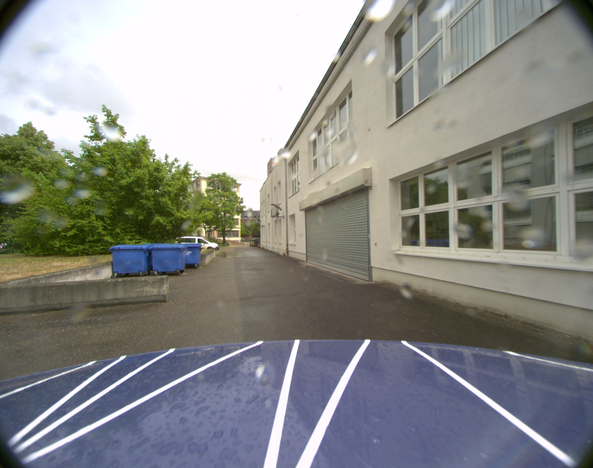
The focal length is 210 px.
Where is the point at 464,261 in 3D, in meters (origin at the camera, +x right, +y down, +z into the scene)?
(3.49, 0.53, 4.34)

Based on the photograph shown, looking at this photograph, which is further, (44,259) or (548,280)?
(44,259)

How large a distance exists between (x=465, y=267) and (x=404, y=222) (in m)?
2.26

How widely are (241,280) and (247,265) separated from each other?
14.5 feet

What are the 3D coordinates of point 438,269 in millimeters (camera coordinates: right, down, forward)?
(3099, 728, 4587)

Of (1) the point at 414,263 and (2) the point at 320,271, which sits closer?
(1) the point at 414,263

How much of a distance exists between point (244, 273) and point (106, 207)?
27.8 feet

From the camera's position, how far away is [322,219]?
10424 millimetres

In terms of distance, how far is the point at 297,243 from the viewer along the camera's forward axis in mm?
14700

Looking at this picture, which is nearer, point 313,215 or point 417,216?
point 417,216

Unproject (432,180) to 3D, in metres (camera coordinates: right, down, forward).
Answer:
(3.45, -1.43, 5.32)

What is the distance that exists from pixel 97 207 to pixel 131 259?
5460 millimetres

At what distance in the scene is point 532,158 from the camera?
12.1ft

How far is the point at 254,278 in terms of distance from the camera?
8.84 meters

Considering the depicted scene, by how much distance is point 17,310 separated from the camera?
153 inches

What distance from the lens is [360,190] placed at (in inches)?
267

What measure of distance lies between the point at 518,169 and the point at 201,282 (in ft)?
31.9

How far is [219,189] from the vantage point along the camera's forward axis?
4263 centimetres

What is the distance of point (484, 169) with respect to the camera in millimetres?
4264

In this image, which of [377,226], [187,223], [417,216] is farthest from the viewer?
[187,223]

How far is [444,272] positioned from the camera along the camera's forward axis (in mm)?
4423

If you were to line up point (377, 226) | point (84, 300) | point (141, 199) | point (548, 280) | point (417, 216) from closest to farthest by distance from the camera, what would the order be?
point (548, 280) < point (84, 300) < point (417, 216) < point (377, 226) < point (141, 199)

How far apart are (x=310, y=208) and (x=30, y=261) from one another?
13580 millimetres
